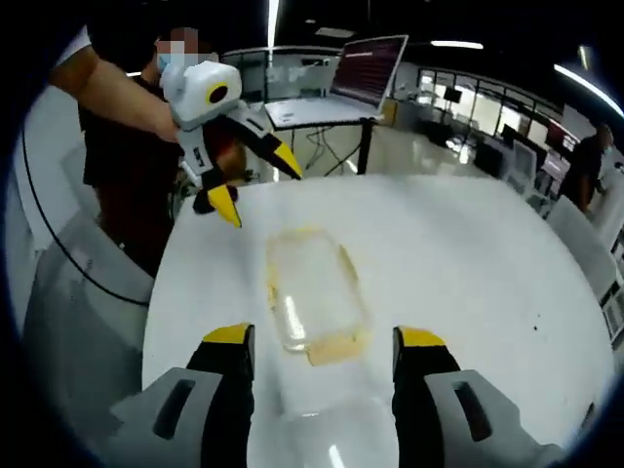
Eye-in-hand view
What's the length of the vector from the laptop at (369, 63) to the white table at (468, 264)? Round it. 22 in
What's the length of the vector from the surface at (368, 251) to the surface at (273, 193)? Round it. 9 in
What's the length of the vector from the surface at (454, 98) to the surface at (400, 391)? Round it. 202 in
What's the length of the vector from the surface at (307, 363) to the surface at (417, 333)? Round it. 6 in
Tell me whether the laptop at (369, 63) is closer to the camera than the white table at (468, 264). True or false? false
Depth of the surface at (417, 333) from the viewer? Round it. 3 in
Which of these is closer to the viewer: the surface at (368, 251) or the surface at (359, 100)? the surface at (368, 251)
